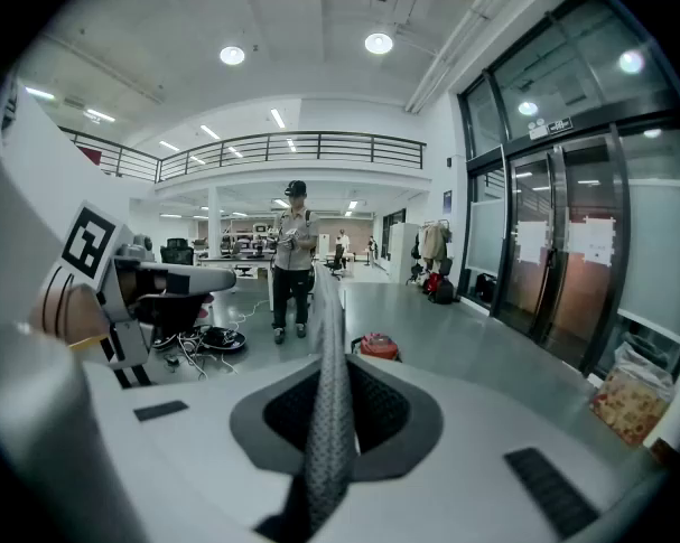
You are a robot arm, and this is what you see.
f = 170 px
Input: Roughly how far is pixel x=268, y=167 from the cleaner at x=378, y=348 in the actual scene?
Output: Estimated: 4.34 m.
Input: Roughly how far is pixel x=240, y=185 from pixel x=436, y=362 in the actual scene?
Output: Estimated: 5.23 m.
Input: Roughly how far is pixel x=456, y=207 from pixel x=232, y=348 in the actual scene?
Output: Estimated: 4.10 m.
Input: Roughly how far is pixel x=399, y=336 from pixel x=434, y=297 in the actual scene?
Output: Estimated: 1.64 m.
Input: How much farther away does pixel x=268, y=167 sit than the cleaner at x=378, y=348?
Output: 2.49 m, approximately.
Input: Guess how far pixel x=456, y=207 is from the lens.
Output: 2.78 m or so.
